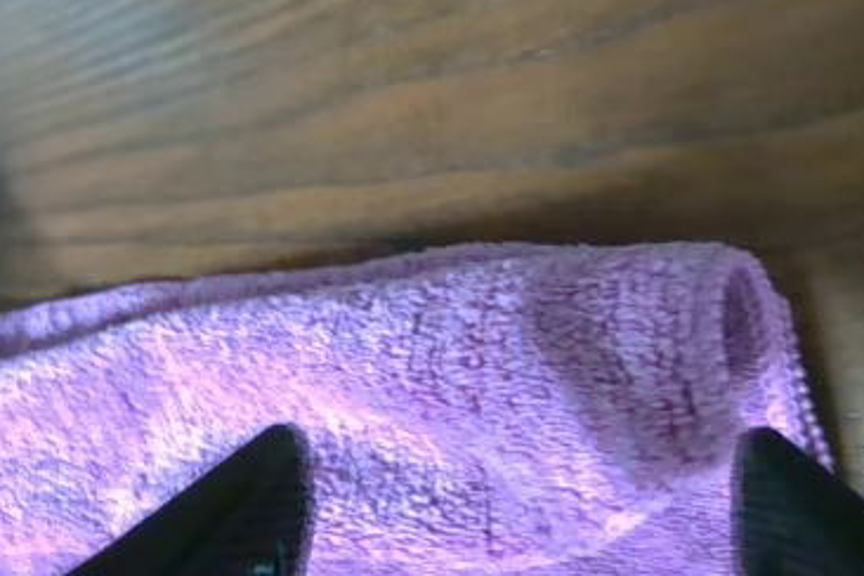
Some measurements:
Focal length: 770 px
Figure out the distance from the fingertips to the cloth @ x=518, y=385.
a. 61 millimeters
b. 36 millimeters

b

